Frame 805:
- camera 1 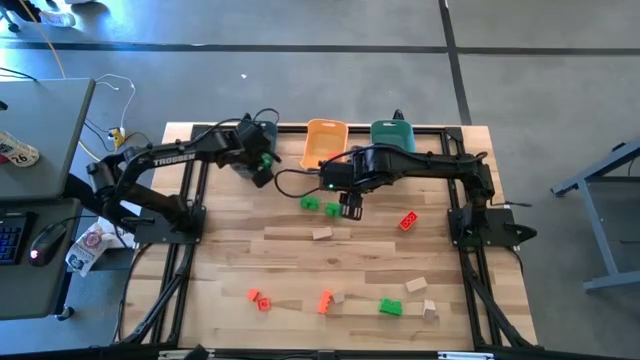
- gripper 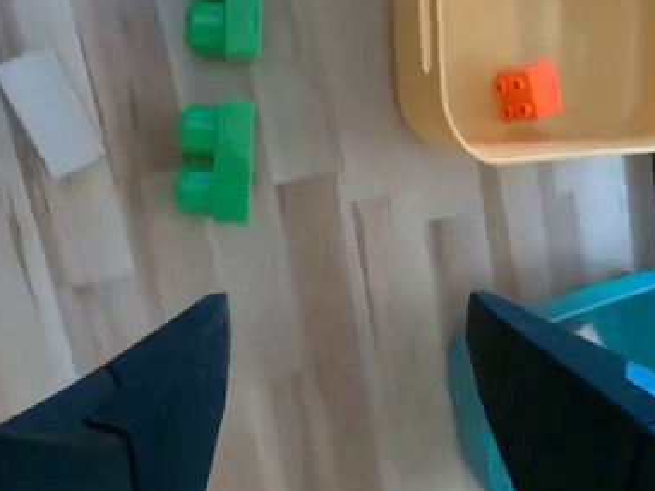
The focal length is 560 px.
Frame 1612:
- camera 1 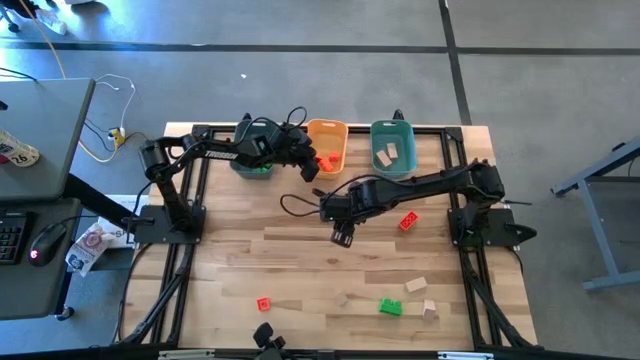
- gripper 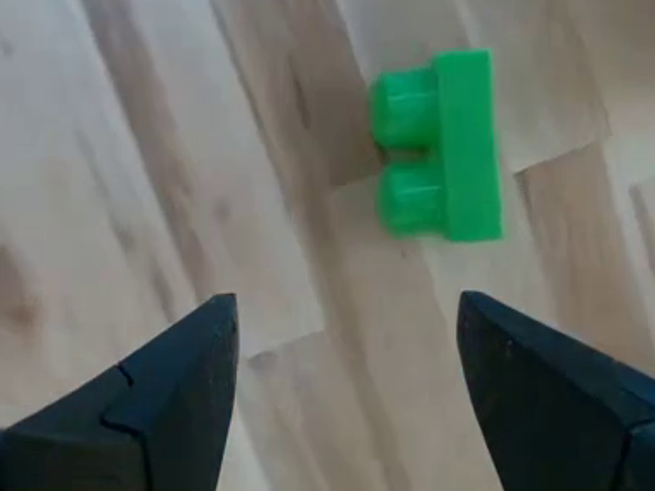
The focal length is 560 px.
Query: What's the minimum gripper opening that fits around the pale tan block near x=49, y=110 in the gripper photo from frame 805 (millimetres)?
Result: 30 mm
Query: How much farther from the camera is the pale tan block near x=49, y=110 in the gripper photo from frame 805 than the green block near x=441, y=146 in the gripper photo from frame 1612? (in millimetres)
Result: 95 mm
